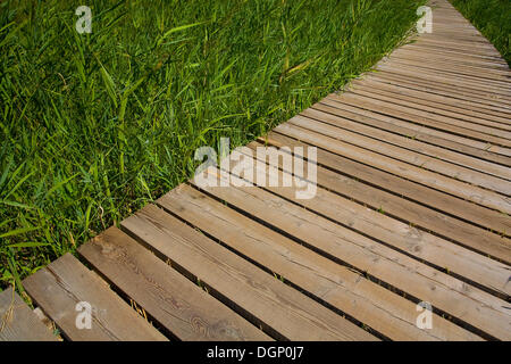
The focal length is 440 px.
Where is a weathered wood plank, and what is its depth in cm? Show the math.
Pixel: (308, 267)
Opposite edges: (165, 195), (476, 338)
Span in the image = √((476 − 165)² + (338 − 195)²) = 342 px
Physical span ≈ 95.0 cm
Distance = focal length × physical span / span in the image = 440 × 95.0 / 342 = 122.2 cm
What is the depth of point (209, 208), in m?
1.43
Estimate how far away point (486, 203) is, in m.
1.51
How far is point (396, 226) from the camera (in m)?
1.39
